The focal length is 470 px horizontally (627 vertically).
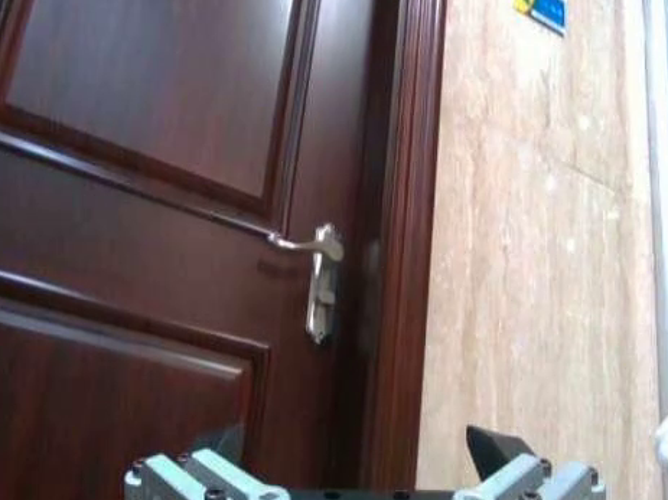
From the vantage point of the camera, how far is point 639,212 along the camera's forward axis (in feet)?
3.015

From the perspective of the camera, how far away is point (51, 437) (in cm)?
57.8

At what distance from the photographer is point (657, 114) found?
982 mm

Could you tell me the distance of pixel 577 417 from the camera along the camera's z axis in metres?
0.755

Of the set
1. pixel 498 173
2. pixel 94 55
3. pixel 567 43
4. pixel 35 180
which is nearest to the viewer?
pixel 35 180

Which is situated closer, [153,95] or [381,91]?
[153,95]

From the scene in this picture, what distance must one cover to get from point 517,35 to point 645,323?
47.0 cm

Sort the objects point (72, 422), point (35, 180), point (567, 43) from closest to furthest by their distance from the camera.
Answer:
1. point (72, 422)
2. point (35, 180)
3. point (567, 43)

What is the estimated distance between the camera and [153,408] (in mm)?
628

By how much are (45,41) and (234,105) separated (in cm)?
27.2

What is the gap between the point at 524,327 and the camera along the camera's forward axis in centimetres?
75.3

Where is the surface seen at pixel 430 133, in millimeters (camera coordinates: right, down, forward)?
(152, -137, 739)

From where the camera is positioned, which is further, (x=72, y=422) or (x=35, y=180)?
(x=35, y=180)

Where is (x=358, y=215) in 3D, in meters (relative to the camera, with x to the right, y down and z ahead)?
(0.041, -0.043, 0.781)

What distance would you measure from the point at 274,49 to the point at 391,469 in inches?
21.52

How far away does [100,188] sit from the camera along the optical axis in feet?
2.170

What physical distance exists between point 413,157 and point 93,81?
0.481 m

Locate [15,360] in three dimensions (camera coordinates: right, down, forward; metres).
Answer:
(-0.403, 0.106, 0.581)

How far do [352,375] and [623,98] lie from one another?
74.1 cm

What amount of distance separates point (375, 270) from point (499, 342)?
8.65 inches

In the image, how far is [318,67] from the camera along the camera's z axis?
836mm

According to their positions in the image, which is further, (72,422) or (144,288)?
(144,288)

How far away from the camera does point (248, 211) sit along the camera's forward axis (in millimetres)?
735
